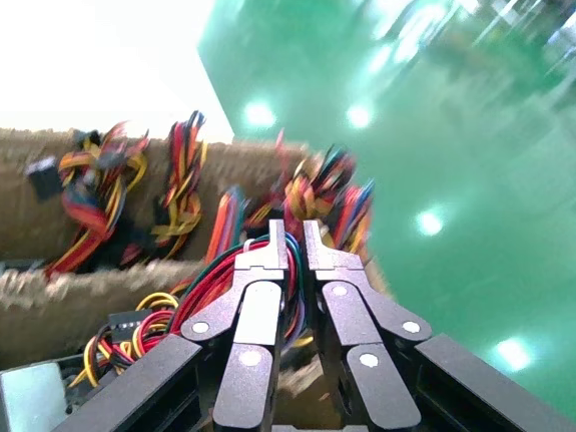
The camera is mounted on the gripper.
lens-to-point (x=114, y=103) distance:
0.597m.
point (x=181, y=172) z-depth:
0.299m.
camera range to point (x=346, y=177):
0.328m.
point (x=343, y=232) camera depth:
0.310m.
